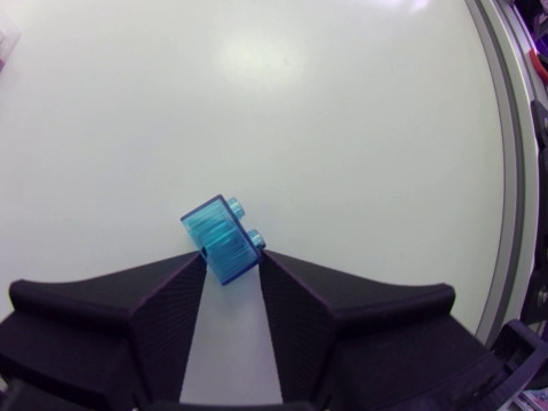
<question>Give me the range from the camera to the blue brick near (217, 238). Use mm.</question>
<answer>103mm</answer>
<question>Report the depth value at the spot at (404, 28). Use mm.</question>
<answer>147mm</answer>
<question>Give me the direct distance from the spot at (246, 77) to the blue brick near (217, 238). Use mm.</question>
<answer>93mm</answer>
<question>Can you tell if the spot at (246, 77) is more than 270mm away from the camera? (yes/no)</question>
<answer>no</answer>
